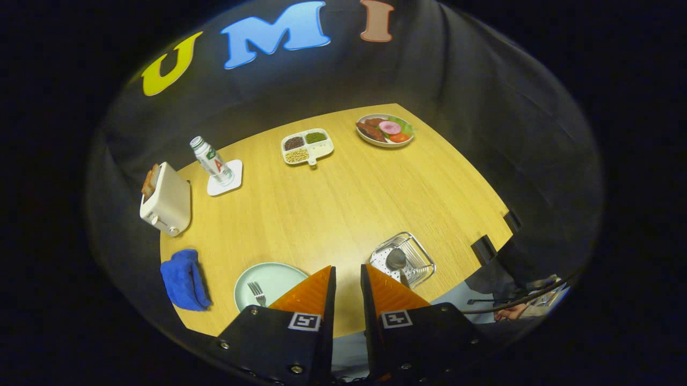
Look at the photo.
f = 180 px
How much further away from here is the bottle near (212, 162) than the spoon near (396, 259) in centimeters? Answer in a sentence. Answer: The bottle near (212, 162) is farther by 6.7 centimetres.
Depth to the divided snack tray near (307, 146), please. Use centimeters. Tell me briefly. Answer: 52.6 centimetres, roughly.
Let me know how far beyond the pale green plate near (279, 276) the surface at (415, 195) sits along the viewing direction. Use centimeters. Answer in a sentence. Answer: The surface at (415, 195) sits 12.8 centimetres further back.
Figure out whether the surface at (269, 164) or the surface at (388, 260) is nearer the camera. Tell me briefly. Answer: The surface at (388, 260), I think.
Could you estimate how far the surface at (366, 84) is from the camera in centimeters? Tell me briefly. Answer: Roughly 61.6 centimetres from the viewpoint.
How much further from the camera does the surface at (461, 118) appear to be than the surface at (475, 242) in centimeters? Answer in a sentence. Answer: My estimate is 32.3 centimetres.
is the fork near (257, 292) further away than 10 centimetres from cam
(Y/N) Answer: Y
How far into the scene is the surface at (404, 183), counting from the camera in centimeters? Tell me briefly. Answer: 44.9 centimetres from the camera.
